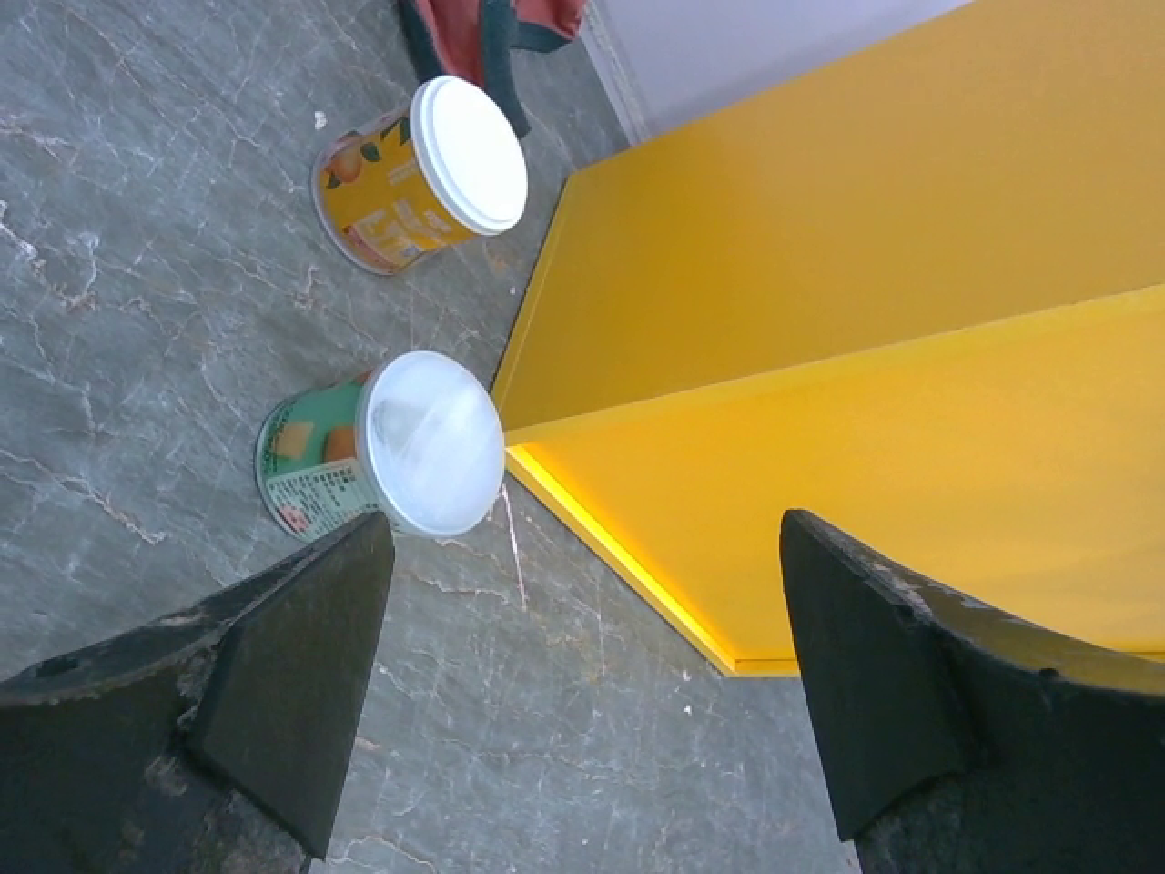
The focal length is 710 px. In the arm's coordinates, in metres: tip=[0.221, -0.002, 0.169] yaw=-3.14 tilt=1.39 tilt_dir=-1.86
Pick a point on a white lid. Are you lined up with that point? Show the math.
White lid: at (470, 159)
Going straight down, the gripper lands at: (163, 588)
Offset right in the picture ~ 0.052 m
Offset up in the picture ~ 0.178 m
Picture right, in the arm's axes = (cos(yaw), sin(yaw)) = (cos(-3.14), sin(-3.14)) = (-1.000, -0.002)
Picture up, in the arm's axes = (-sin(yaw), cos(yaw)) = (0.002, -1.000)
Move = offset right * picture right + offset up * picture up = 0.052 * (-1.000, -0.002) + 0.178 * (0.002, -1.000) = (-0.052, -0.178) m
Target = tip + move = (0.221, -0.002) + (-0.052, -0.178) = (0.169, -0.180) m
Distance to move = sqrt((-0.052)**2 + (-0.178)**2) = 0.185 m
Lined up (within 0.02 m)? 0.185 >= 0.02, so no
